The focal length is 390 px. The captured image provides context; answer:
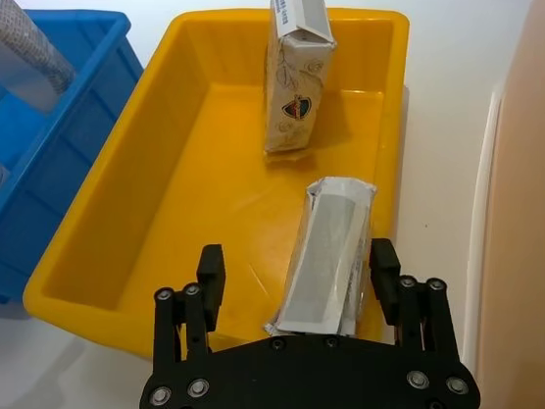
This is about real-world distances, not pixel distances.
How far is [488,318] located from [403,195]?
101 mm

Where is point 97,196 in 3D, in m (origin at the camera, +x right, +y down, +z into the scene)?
(-0.104, -0.005, 0.232)

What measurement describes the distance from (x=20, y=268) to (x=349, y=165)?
239mm

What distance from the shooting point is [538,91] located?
166 mm

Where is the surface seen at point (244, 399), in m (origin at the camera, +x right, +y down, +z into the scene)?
(-0.008, 0.053, 0.106)

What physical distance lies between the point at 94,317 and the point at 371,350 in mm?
136

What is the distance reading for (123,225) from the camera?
0.258 metres

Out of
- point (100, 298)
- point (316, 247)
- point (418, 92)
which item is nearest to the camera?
point (316, 247)

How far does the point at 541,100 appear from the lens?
0.523 feet

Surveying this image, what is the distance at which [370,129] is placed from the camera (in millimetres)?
301

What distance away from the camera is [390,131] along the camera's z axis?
0.704ft

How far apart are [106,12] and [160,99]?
0.352ft

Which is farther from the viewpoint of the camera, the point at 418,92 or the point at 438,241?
the point at 418,92

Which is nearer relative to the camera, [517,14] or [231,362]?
[231,362]

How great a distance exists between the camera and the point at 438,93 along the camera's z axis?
1.027ft

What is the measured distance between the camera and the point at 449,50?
0.334 m

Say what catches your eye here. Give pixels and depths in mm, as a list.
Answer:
- whitish packet (328, 242): 144 mm
- yellow tray (154, 164): 283 mm

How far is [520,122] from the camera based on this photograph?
0.195 m
